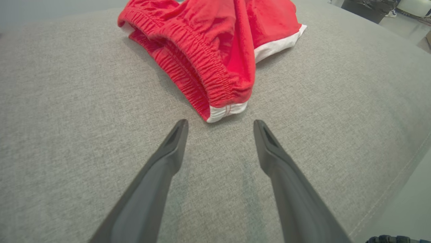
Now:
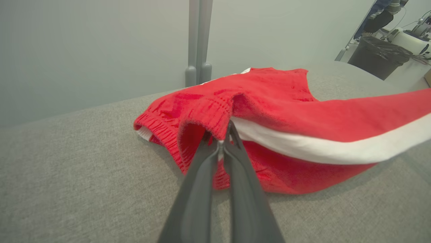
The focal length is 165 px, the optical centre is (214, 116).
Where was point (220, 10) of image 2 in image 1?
out of view
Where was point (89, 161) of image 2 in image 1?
[74, 20]
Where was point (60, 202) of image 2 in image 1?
[57, 29]
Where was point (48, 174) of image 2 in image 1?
[51, 24]
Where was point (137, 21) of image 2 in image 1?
out of view
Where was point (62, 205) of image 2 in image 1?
[58, 30]
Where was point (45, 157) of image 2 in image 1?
[50, 21]
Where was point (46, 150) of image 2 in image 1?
[50, 19]
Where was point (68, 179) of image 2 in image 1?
[62, 24]
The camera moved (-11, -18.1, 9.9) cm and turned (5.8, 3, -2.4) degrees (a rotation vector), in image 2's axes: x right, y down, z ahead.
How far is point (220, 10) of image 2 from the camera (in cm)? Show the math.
Match in image 1: out of view, so can't triangulate
Estimated depth ≈ 49.4 cm
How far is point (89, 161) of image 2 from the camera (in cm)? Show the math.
Match in image 1: (74, 20)
Lens distortion: too large to triangulate
Estimated depth ≈ 15.6 cm
